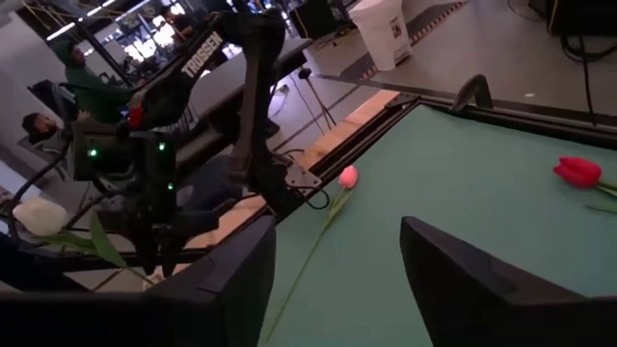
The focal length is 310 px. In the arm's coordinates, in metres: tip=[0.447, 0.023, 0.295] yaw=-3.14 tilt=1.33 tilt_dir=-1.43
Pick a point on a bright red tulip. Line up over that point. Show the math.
Bright red tulip: at (576, 170)
Going straight down, the gripper lands: below the image
Error right in the image ≈ 0.206 m
Error up in the image ≈ 0.239 m
Image right, in the arm's axes = (cos(yaw), sin(yaw)) = (cos(-3.14), sin(-3.14)) = (-1.000, -0.002)
Image up, in the arm's axes = (-sin(yaw), cos(yaw)) = (0.002, -1.000)
Move = error right × image right + error up × image up = 0.206 × (-1.000, -0.002) + 0.239 × (0.002, -1.000) = (-0.206, -0.239) m
Target = tip + move = (0.447, 0.023) + (-0.206, -0.239) = (0.241, -0.216) m
Length of the move = √((-0.206)² + (-0.239)²) = 0.316 m
Lined up before the move (within 0.02 m)? 0.316 ≥ 0.02, so no
